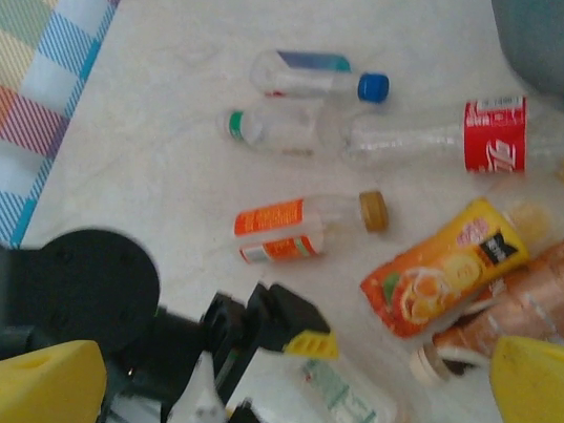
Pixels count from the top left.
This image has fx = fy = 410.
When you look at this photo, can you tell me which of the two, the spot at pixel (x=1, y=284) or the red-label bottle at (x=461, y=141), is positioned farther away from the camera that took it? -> The red-label bottle at (x=461, y=141).
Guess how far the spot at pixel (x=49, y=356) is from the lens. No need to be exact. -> 8 cm.
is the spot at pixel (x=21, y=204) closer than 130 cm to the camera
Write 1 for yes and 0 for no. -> 1
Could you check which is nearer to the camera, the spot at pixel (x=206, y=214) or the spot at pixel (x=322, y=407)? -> The spot at pixel (x=322, y=407).
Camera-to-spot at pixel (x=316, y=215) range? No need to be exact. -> 40 cm.
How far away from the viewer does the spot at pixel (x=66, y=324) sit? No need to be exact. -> 17 cm.
